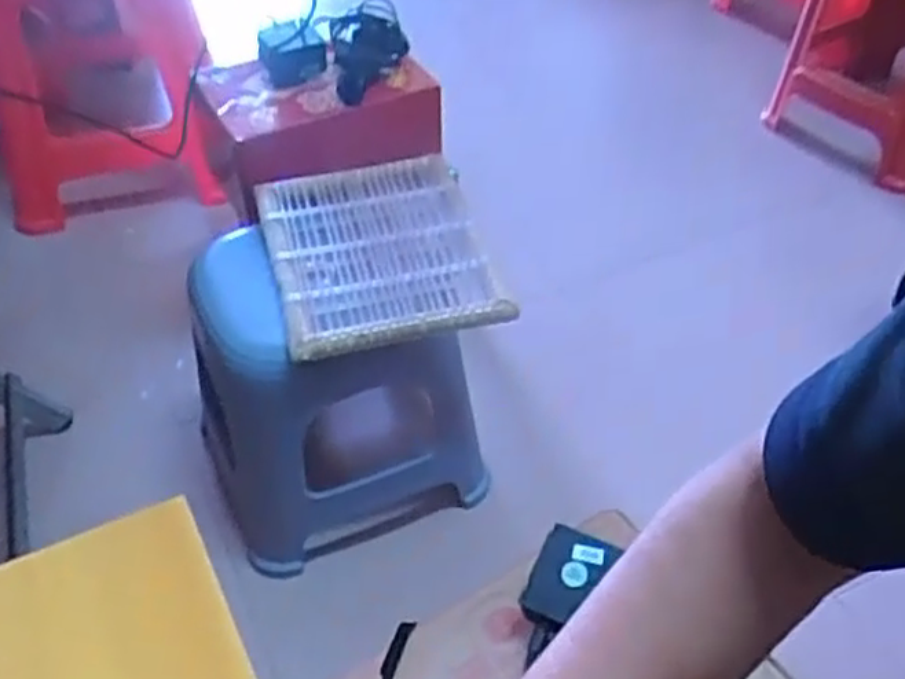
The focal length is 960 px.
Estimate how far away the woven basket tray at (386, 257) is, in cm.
104.1
